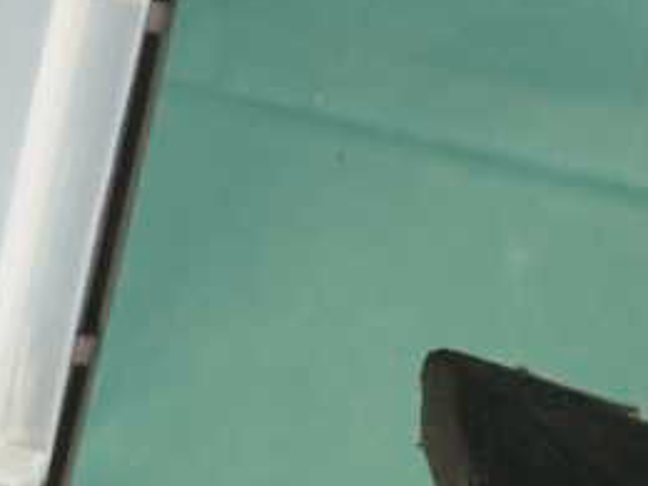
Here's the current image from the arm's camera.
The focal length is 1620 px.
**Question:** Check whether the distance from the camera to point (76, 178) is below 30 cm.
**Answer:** Yes

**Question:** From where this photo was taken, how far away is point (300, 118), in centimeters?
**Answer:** That's 38 cm.

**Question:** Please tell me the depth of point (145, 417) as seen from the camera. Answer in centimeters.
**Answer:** I'd say 39 cm.

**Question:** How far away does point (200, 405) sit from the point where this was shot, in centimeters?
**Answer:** Roughly 39 cm from the viewpoint.

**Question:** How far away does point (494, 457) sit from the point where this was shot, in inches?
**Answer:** 6 in.

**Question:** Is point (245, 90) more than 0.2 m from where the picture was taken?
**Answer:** Yes

